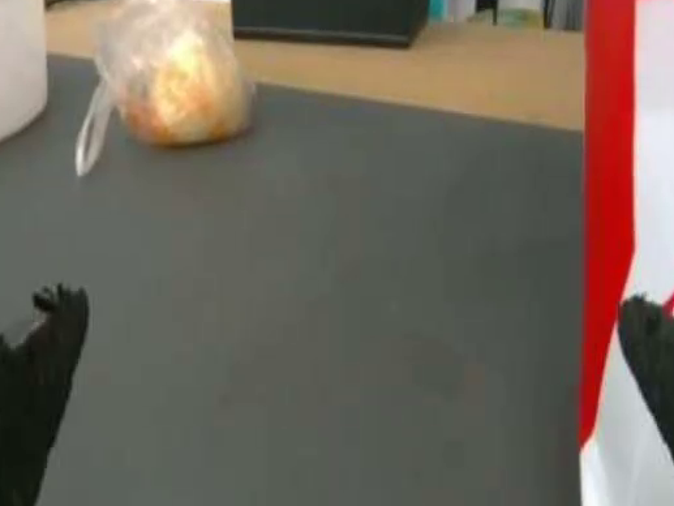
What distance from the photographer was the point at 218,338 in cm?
29.8

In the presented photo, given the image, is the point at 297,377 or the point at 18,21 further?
the point at 18,21

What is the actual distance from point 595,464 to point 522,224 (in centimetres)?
20.0

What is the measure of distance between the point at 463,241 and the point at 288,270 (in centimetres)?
10.0

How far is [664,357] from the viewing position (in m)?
0.108

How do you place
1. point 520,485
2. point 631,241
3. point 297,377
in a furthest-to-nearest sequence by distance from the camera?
1. point 297,377
2. point 520,485
3. point 631,241

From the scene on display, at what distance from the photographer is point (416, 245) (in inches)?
14.14

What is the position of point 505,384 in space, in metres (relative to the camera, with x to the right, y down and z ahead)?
(0.071, 0.042, 0.271)

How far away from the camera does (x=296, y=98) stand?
1.816 feet

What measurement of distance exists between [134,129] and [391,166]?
18.9cm

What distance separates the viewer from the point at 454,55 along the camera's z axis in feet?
2.134

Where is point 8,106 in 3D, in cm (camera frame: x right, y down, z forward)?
(-25.4, -8.5, 48.1)

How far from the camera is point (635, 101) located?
0.516ft

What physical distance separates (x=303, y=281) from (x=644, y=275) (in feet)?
0.658

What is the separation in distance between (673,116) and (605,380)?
0.193ft

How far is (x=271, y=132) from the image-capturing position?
0.495m

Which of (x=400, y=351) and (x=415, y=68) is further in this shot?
(x=415, y=68)

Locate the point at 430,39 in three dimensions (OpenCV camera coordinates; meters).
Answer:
(0.099, -0.169, 0.699)

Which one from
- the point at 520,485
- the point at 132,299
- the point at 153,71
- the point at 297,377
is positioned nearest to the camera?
the point at 520,485

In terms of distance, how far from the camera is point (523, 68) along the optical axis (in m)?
0.606

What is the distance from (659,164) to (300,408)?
15.6 cm

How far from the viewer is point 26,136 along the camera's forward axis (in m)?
0.498
